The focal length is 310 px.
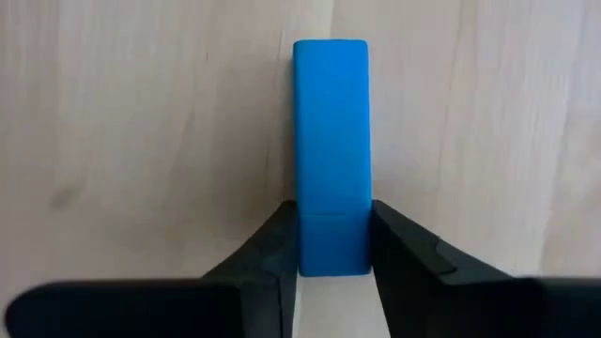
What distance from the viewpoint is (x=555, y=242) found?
4.63 inches

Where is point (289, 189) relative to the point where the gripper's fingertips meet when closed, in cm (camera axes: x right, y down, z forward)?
(-1.4, -1.1, 0.3)

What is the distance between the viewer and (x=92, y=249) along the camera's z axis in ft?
0.361

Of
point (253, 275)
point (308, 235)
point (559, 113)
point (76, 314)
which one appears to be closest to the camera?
point (76, 314)

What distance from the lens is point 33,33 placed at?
104 millimetres

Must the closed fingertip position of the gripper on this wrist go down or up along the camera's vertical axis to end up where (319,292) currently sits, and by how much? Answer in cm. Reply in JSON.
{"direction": "down", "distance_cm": 2.8}

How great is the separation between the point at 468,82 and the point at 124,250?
141 mm

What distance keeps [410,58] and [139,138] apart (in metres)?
0.102

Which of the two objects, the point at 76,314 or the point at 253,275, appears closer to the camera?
the point at 76,314

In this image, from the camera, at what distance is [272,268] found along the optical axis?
2.46 inches

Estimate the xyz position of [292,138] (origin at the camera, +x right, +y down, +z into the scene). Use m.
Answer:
(-0.002, -0.011, 0.110)

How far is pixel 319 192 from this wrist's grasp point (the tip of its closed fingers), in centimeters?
2.2

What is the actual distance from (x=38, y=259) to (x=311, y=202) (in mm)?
103

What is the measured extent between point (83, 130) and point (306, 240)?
88 millimetres

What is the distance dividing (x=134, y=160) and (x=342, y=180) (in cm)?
7.4

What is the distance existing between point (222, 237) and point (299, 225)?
0.035m

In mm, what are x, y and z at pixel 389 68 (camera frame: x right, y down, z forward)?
(33, -37, 110)

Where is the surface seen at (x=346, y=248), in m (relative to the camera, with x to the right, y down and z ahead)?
(0.014, 0.024, 0.091)

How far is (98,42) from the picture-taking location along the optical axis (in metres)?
0.105

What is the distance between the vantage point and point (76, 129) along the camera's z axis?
107mm

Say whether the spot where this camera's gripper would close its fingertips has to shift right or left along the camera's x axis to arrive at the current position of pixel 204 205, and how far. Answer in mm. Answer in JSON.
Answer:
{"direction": "left", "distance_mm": 45}

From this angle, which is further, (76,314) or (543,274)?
(543,274)

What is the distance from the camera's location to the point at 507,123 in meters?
0.113

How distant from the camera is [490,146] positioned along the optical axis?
4.48 inches

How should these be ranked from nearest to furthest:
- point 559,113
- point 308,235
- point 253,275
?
point 253,275 < point 308,235 < point 559,113

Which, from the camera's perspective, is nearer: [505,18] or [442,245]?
[442,245]

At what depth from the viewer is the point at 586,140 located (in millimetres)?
115
